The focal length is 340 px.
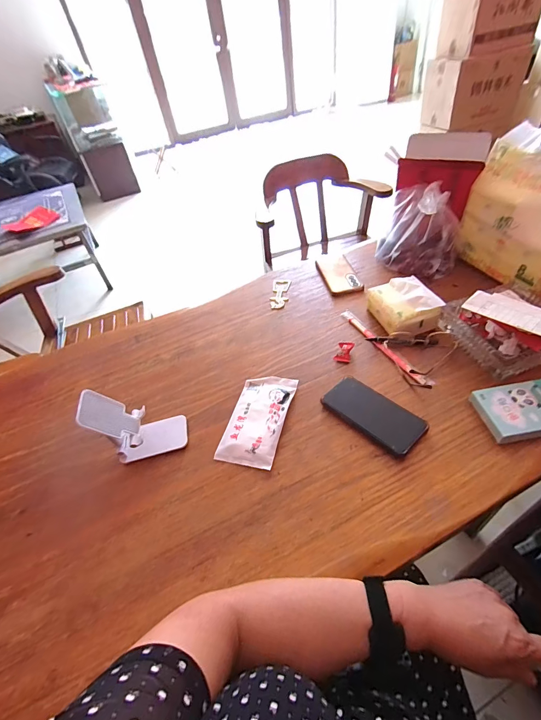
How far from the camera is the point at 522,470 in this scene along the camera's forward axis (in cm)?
44.3

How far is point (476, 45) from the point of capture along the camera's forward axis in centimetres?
179.4

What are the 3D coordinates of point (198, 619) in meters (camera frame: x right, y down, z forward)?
(-0.064, 0.232, 0.296)

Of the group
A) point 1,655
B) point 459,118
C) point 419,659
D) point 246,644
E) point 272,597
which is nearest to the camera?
point 246,644

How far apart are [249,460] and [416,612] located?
277mm

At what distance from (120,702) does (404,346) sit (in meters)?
0.616

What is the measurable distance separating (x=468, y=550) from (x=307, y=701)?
990 millimetres

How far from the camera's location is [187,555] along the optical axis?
433mm

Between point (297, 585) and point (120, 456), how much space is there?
0.335 metres

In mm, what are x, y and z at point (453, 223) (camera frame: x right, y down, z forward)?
(392, -292, 729)

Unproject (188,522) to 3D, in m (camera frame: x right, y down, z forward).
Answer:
(-0.112, 0.224, 0.462)

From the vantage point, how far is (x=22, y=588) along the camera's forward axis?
1.422ft

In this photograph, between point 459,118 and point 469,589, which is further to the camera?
point 459,118

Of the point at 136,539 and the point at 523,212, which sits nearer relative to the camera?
the point at 136,539

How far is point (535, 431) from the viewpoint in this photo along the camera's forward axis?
46.3 cm

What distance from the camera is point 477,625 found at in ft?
1.079

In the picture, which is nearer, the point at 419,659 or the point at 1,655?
the point at 1,655

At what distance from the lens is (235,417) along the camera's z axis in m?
0.565

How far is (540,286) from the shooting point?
64.7 centimetres

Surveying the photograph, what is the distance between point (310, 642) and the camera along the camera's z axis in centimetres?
31.2

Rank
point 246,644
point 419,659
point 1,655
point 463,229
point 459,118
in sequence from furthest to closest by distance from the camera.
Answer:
point 459,118 → point 463,229 → point 419,659 → point 1,655 → point 246,644

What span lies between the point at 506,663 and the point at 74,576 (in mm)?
497

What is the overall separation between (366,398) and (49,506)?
0.514 metres
